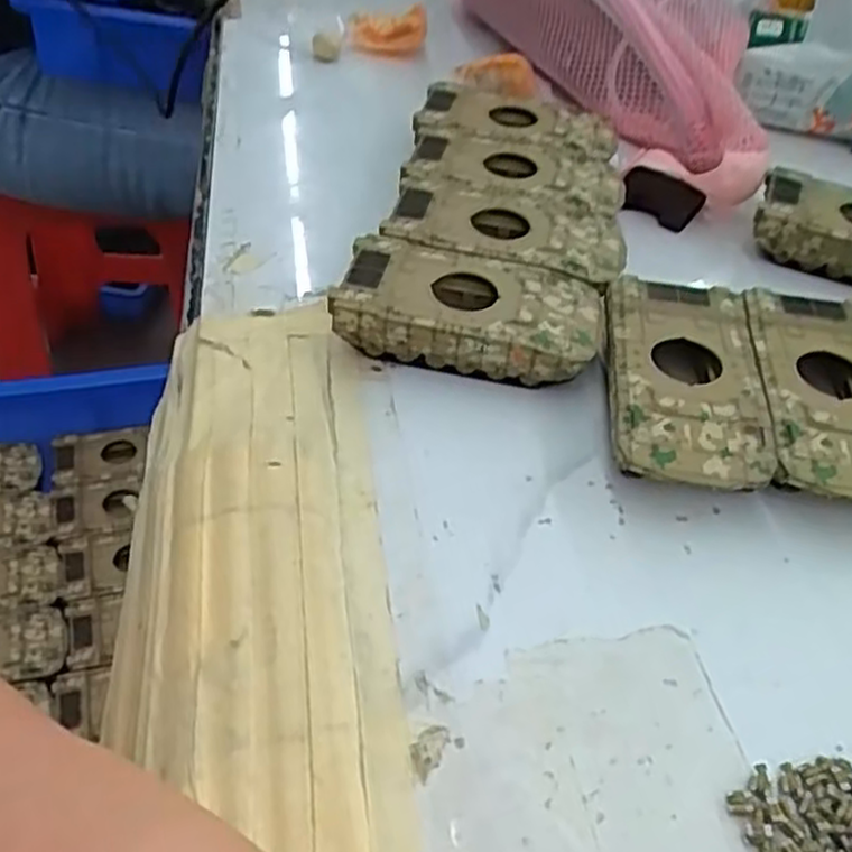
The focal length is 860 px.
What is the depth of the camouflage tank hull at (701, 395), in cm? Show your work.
Edges: (691, 287), (691, 484)
True span ≈ 7.0 cm
Span in pixels = 484 - 287 = 197 px
Depth = focal length × true span / span in pixels = 860 × 7.0 / 197 = 30.6 cm
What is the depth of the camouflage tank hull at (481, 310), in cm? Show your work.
Edges: (333, 288), (602, 340)
True span ≈ 10.4 cm
Span in pixels = √((602 - 333)² + (340 - 288)²) = 274 px
Depth = focal length × true span / span in pixels = 860 × 10.4 / 274 = 32.6 cm
